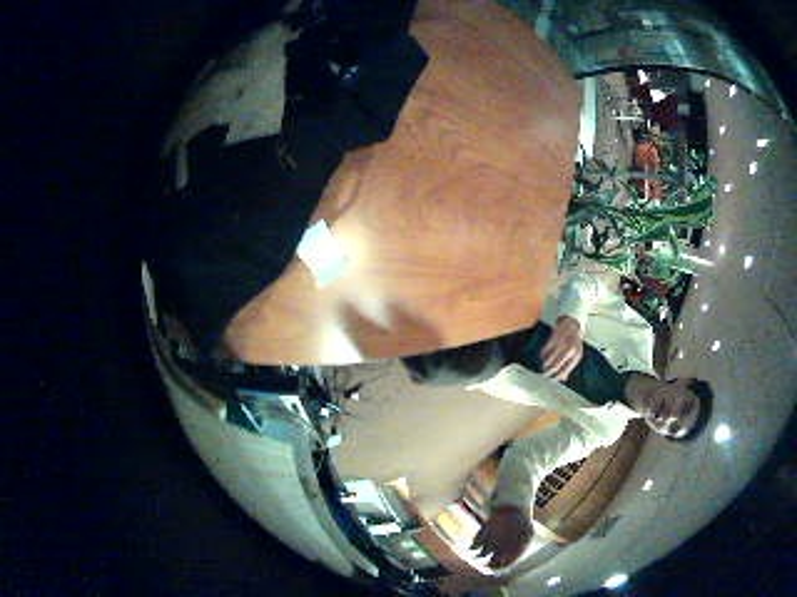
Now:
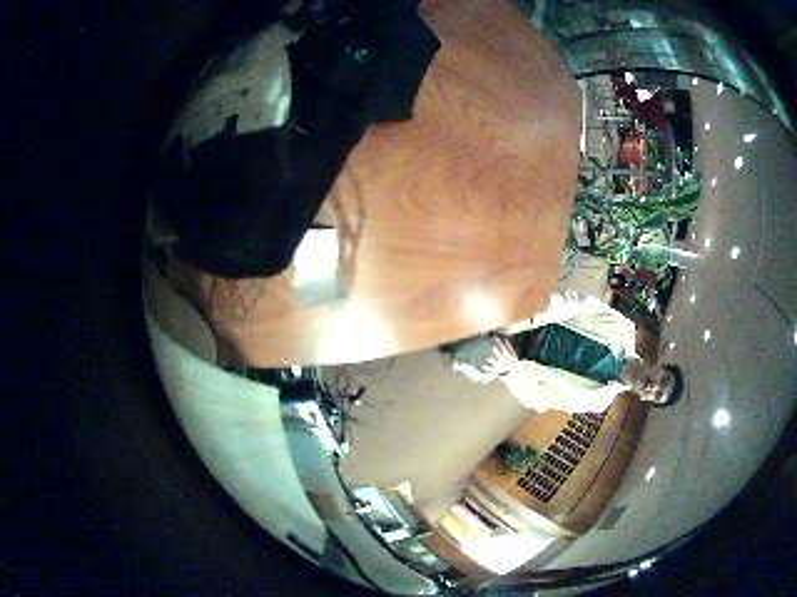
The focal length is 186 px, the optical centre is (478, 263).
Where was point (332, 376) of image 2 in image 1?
[330, 373]
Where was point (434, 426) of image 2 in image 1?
[434, 425]
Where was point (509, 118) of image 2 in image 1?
[480, 126]
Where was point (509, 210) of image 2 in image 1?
[480, 225]
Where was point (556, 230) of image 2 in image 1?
[544, 242]
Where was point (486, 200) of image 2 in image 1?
[451, 217]
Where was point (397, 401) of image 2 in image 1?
[397, 398]
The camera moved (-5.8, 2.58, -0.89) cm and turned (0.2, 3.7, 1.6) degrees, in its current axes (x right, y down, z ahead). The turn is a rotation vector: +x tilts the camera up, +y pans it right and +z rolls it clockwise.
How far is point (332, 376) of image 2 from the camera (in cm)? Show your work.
Same point in image 1: (330, 373)
Lens distortion: too large to triangulate
Depth ≈ 76.9 cm
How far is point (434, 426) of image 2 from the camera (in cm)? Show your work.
Same point in image 1: (434, 425)
Lens distortion: too large to triangulate
Depth ≈ 143.3 cm
